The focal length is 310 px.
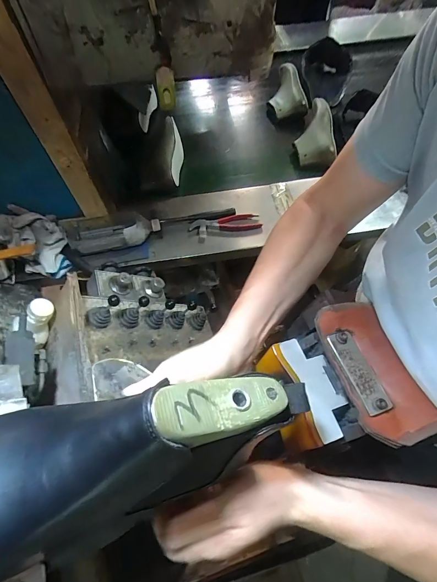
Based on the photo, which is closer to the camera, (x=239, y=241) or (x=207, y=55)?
(x=207, y=55)

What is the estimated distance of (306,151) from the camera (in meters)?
1.03

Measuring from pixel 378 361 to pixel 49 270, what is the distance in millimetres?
739

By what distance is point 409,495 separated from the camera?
11.75 inches

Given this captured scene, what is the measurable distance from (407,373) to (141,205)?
31.94 inches

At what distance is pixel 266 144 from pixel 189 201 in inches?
17.79

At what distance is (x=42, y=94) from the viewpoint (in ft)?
1.87

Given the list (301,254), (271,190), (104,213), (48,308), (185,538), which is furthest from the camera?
(271,190)

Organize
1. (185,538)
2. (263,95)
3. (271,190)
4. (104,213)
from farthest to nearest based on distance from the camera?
(263,95)
(271,190)
(104,213)
(185,538)

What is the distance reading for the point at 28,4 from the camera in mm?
467

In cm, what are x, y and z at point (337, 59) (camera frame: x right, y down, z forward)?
(50.5, -98.8, 133.3)

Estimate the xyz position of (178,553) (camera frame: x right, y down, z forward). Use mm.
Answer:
(-33, 213, 254)

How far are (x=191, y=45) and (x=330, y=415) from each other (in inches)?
24.05

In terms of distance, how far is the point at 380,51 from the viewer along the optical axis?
4.321ft

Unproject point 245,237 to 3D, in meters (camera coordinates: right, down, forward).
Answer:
(0.075, -0.149, 0.876)

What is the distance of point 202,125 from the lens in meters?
1.24

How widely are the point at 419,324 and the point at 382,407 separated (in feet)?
0.28

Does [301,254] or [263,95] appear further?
[263,95]

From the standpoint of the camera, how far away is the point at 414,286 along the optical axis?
29.8 cm

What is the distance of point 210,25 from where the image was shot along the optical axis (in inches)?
20.56

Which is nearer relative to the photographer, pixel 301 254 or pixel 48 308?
pixel 301 254

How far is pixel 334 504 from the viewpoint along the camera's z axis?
0.28 meters

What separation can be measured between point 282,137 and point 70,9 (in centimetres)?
85.3
